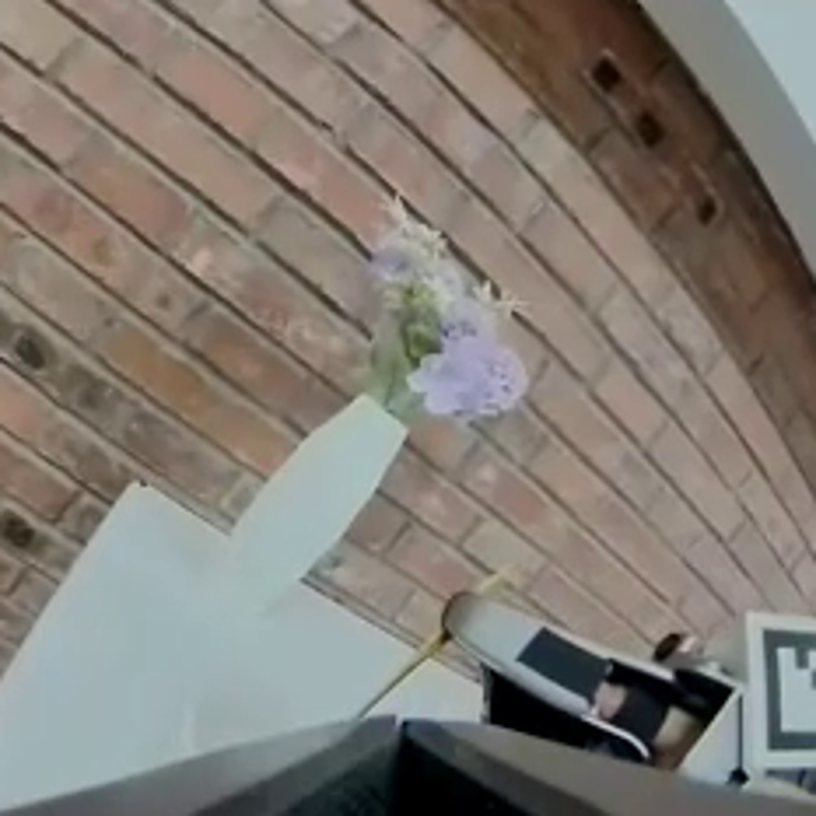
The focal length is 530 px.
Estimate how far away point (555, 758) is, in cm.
8.6
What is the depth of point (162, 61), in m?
0.387
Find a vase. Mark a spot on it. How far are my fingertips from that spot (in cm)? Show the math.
Where the fingertips would meet: pixel (434, 704), depth ≈ 11.0 cm
Vase: pixel (302, 513), depth ≈ 41.4 cm
Forward = object depth − fingertip depth = 41.4 − 11.0 = 30.4 cm
Right of the fingertips ≈ -8.4 cm
Down from the fingertips ≈ -1.2 cm
Distance = √(forward² + right² + down²) = √(30.4² + (-8.4)² + (-1.2)²) = 31.6 cm
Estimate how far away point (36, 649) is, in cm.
25.6
